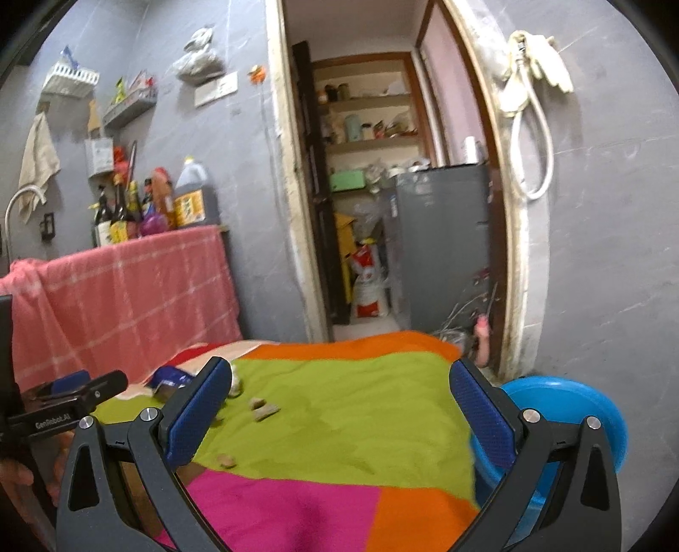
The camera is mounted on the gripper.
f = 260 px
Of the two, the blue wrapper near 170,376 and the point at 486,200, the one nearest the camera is the blue wrapper near 170,376.
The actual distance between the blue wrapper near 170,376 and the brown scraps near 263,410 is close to 14.0 centimetres.
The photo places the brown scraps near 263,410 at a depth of 28.1 centimetres.
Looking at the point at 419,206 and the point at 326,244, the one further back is the point at 326,244.
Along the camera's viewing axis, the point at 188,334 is 52.4 centimetres out.
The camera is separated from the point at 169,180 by 74.4 centimetres.
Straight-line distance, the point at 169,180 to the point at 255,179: 35.6 centimetres.
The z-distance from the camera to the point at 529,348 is 77.7 centimetres.
